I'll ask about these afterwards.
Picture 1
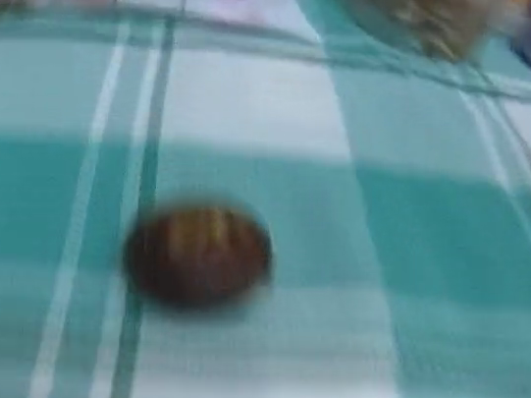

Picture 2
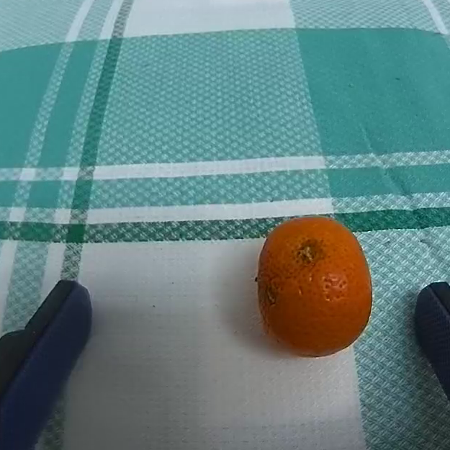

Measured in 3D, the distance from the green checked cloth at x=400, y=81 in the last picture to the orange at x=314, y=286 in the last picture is 0.110 m.
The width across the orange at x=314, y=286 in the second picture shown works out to 0.025 m.
